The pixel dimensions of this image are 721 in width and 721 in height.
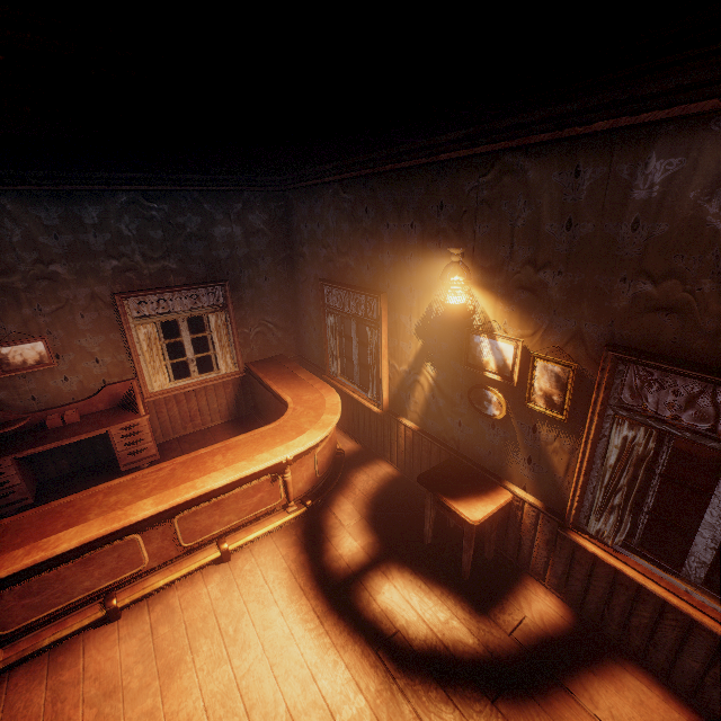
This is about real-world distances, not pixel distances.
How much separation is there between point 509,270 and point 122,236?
494 cm

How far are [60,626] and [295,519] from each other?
7.22 ft

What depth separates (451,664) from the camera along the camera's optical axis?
287 centimetres

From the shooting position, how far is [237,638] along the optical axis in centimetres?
311

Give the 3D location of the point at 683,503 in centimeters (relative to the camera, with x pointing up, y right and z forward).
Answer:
(-170, 386, 431)

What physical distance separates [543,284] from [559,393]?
2.85 feet

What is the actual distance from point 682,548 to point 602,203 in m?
3.73

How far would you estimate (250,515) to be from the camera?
3924 mm

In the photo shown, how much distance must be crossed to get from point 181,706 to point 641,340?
4.16 m

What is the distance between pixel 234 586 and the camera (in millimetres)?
3551

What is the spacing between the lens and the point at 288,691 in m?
2.75

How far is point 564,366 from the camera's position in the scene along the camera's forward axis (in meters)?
2.76

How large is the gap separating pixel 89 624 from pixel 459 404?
157 inches

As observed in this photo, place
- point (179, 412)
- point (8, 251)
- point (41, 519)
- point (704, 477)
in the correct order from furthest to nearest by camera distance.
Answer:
point (179, 412)
point (704, 477)
point (8, 251)
point (41, 519)

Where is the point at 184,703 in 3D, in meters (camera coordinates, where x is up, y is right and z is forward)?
(-2.56, -1.32, 2.70)

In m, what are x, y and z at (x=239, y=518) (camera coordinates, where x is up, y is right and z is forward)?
(-1.69, -1.29, 3.85)

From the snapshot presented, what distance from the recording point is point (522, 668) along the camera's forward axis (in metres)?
2.83

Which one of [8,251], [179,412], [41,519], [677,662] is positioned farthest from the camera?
[179,412]

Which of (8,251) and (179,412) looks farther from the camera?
(179,412)

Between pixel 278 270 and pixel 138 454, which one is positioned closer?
pixel 138 454

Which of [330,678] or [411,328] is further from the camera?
[411,328]

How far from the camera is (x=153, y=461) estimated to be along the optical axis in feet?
17.9

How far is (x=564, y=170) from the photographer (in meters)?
2.46
